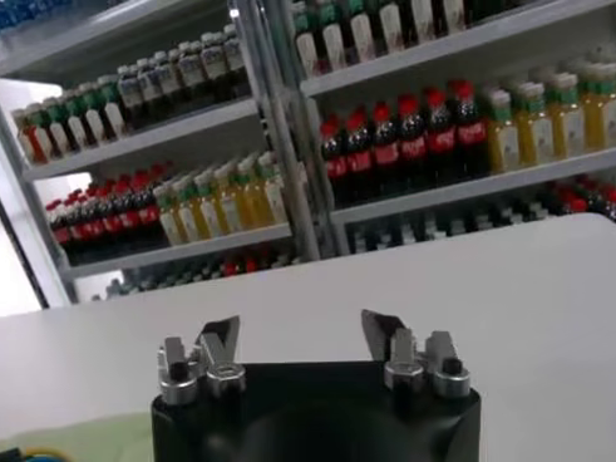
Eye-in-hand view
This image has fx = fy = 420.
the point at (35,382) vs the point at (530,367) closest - the point at (530,367)
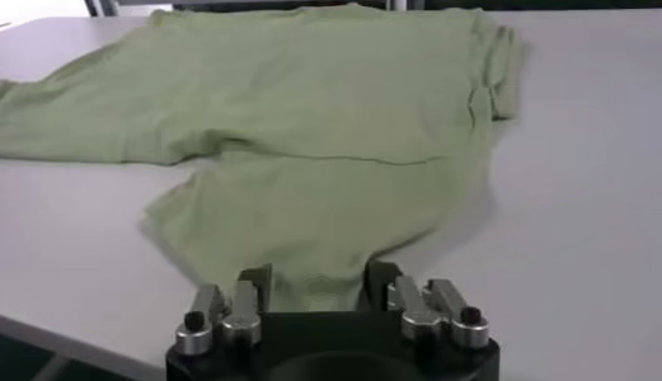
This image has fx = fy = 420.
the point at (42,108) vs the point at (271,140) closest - the point at (271,140)
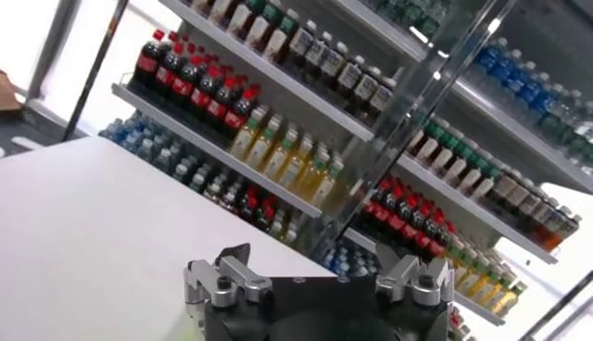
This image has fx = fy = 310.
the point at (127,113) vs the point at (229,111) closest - the point at (229,111)
